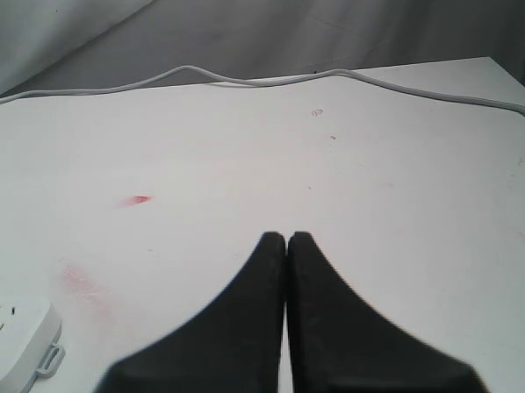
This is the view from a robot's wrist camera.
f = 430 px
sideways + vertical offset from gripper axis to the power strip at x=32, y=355 Jog 161 mm left and 142 mm down.
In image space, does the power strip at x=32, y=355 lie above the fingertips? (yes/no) No.
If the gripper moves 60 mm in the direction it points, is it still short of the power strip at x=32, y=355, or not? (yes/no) yes
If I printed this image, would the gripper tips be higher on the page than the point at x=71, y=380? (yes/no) Yes.
